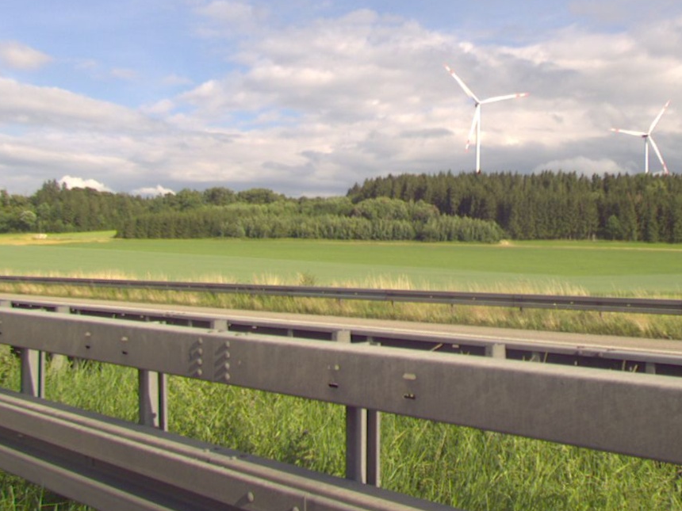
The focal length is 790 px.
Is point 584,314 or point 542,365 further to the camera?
point 584,314

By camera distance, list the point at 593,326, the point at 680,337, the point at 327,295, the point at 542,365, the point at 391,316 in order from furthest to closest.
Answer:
the point at 327,295
the point at 391,316
the point at 593,326
the point at 680,337
the point at 542,365

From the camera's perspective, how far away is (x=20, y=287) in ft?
124

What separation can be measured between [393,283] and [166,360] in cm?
990

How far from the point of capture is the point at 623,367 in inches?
443

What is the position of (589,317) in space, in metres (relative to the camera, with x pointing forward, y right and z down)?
(16.97, 5.43, 1.31)

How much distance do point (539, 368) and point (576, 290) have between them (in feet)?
24.2

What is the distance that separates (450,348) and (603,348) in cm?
263

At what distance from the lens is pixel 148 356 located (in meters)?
13.6

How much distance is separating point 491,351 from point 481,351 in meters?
0.17

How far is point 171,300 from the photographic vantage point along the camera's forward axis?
27817mm

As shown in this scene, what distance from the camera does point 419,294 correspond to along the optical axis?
20.2 m

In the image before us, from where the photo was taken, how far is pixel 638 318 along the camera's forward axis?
15.8 metres

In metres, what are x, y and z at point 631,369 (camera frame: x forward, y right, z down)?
(11.05, 4.14, 1.58)

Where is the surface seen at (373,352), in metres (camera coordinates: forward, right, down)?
(13.54, 0.57, 1.60)

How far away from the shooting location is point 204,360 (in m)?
12.9

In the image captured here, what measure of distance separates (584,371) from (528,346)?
2841 mm

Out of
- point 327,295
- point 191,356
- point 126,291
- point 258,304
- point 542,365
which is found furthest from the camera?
point 126,291

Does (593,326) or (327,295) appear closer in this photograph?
(593,326)

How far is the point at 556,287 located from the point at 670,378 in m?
8.00

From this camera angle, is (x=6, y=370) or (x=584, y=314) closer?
(x=6, y=370)

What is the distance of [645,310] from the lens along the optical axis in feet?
52.1

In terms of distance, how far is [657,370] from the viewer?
10760mm
